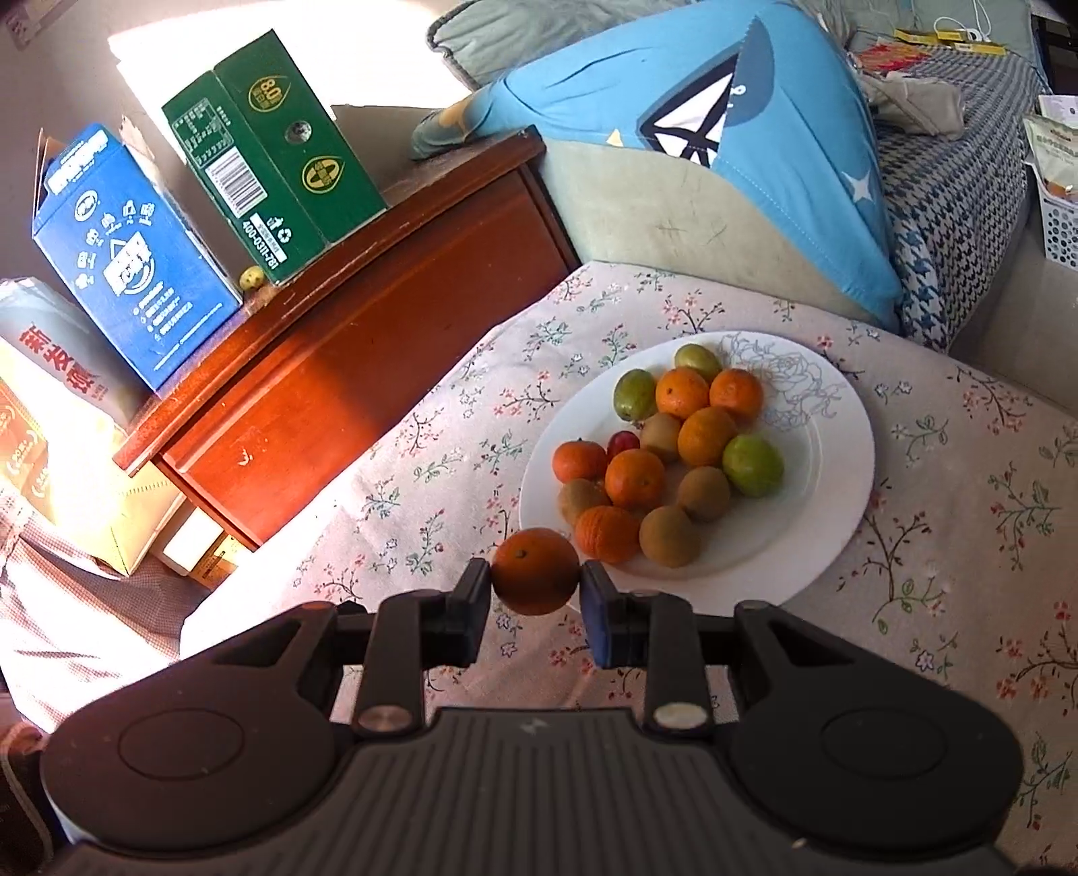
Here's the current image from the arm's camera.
Please check if the orange @ (634,482)'s width goes beyond 0.07 m. Answer: No.
Which is the closer of the two, the green carton @ (252,129) or the white plate? Answer: The white plate, I think.
